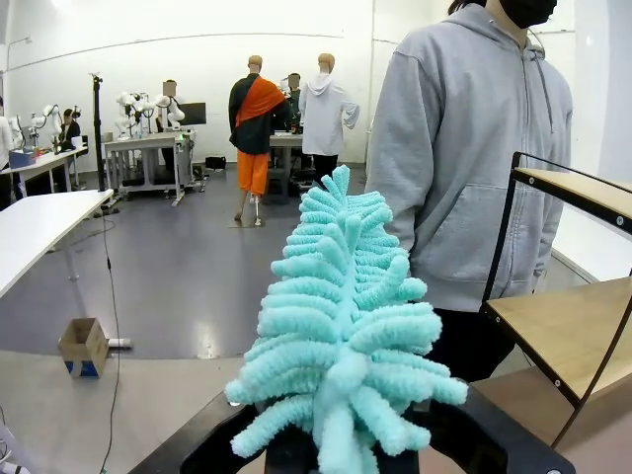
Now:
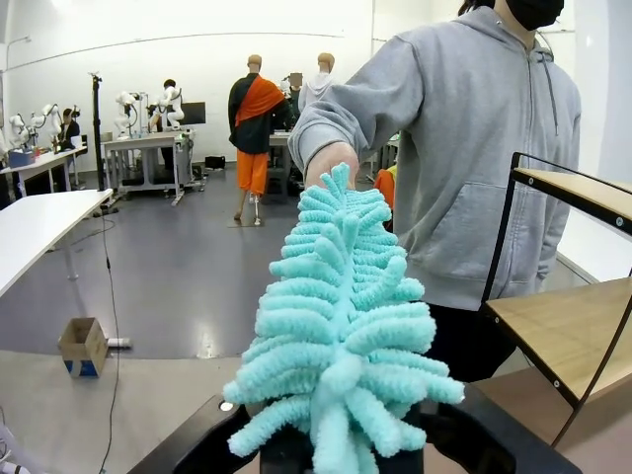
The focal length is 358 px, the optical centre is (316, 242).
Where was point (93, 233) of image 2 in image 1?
[93, 233]
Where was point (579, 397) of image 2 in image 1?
[580, 396]
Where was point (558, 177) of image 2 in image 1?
[558, 176]
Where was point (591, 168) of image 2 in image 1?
[591, 167]
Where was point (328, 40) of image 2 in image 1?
[328, 41]
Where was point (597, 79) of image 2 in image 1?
[598, 79]
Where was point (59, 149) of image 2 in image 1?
[60, 150]
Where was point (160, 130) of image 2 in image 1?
[161, 131]
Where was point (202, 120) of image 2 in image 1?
[203, 121]
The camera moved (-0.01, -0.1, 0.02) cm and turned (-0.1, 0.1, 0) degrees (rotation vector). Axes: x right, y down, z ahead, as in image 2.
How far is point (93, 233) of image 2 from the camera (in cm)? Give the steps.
In image 1: (93, 233)
Lens distortion: too large to triangulate
Depth ≈ 337.1 cm
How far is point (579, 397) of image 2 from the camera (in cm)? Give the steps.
In image 1: (580, 396)
Lens distortion: too large to triangulate
Depth ≈ 26.1 cm
